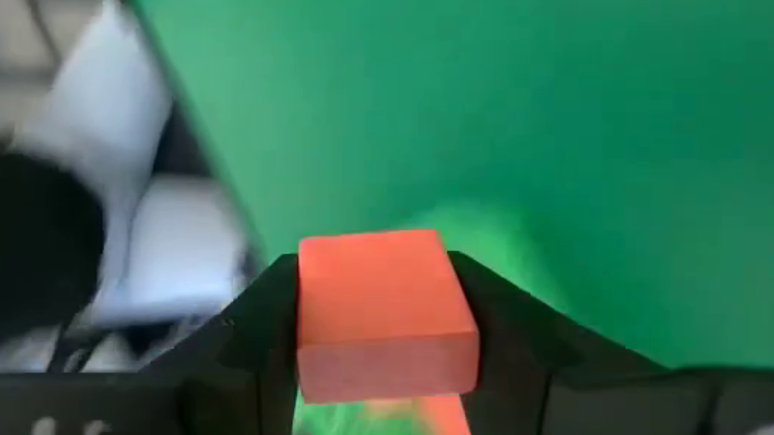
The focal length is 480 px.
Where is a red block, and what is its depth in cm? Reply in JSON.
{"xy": [384, 311], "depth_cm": 8.1}
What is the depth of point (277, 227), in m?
0.25
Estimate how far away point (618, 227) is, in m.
0.16
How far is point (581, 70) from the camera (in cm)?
15.3
